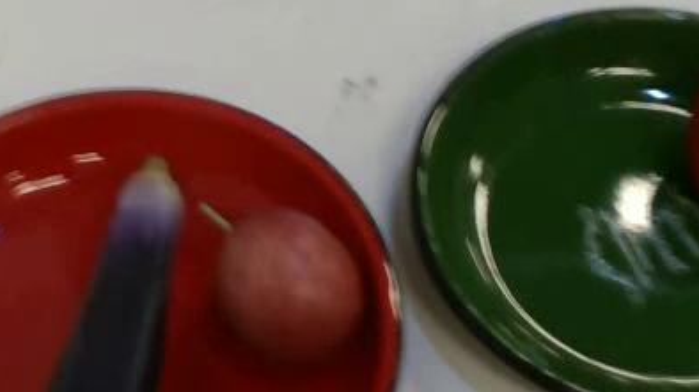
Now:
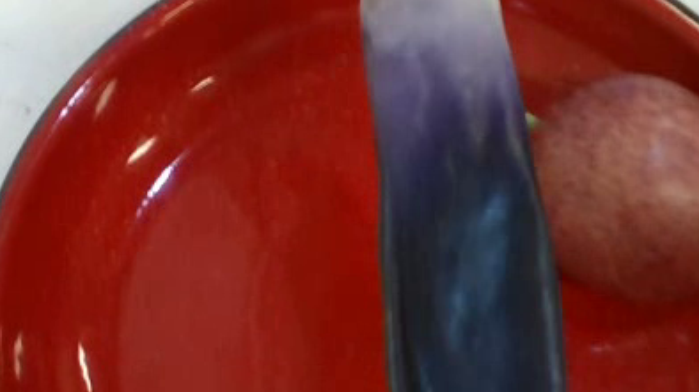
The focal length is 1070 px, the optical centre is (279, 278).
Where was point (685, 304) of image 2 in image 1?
[310, 367]
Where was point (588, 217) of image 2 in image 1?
[240, 289]
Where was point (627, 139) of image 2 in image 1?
[268, 243]
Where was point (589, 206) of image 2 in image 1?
[241, 283]
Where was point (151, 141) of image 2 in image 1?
out of view
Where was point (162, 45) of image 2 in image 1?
out of view
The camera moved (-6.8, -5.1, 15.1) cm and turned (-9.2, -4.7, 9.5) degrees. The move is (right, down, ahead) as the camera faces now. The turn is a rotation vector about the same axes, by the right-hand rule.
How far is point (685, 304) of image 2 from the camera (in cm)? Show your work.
Match in image 1: (310, 367)
Lens distortion: small
With the camera's turn undone = (310, 367) rotated by (9.2, 4.7, -9.5) degrees = (398, 182)
Disparity in x = 398 - 685 = -287 px
Pixels from centre = 398 - 279 = 119 px
Depth = (focal length * move right - pixels from centre * move ahead) / disparity = (1070 * (-6.8) - 119 * 15.1) / (-287) = (-7276 - 1796.9) / (-287) = -9072.9 / (-287) = 31.6 cm
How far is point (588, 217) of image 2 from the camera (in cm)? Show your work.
Match in image 1: (240, 289)
Lens distortion: small
With the camera's turn undone = (240, 289) rotated by (9.2, 4.7, -9.5) degrees = (316, 116)
Disparity in x = 316 - 588 = -272 px
Pixels from centre = 316 - 279 = 37 px
Depth = (focal length * move right - pixels from centre * move ahead) / disparity = (1070 * (-6.8) - 37 * 15.1) / (-272) = (-7276 - 558.7) / (-272) = -7834.7 / (-272) = 28.8 cm
